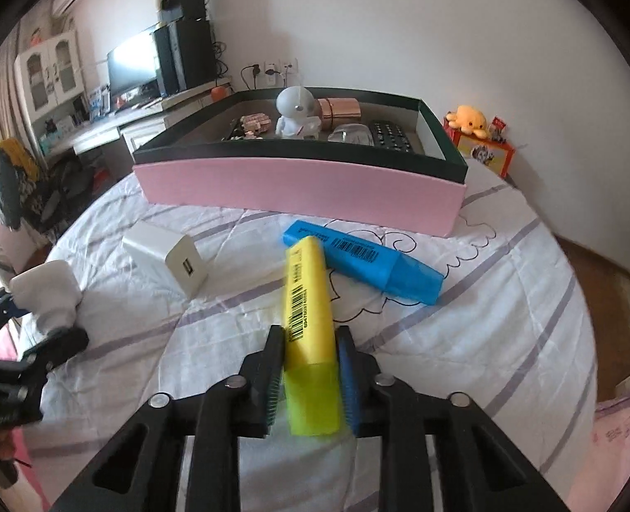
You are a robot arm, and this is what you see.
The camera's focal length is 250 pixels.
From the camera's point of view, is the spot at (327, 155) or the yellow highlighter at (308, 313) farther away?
The spot at (327, 155)
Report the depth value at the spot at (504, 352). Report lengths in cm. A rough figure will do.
10cm
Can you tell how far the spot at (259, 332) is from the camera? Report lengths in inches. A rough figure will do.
5in
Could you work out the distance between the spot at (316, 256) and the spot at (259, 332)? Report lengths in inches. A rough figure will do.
2in
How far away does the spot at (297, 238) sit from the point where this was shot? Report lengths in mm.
157mm
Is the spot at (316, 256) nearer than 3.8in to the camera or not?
Nope
